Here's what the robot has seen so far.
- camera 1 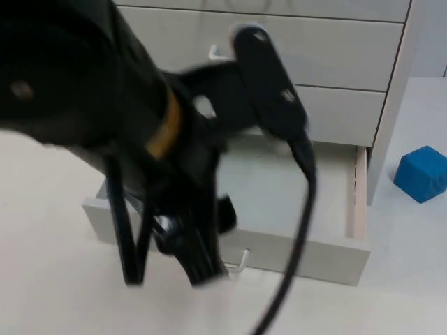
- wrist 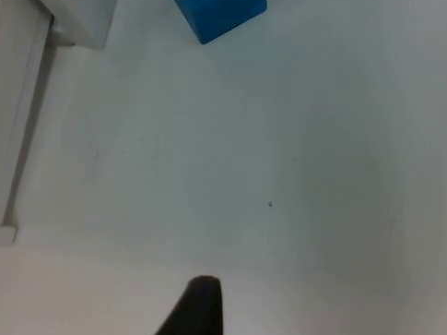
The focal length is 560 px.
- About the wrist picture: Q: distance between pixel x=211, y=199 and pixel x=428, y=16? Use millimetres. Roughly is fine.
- It's about 181 mm.
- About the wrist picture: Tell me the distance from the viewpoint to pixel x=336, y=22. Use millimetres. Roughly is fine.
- Approximately 360 mm.
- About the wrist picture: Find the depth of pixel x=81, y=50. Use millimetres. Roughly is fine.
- Its depth is about 374 mm.
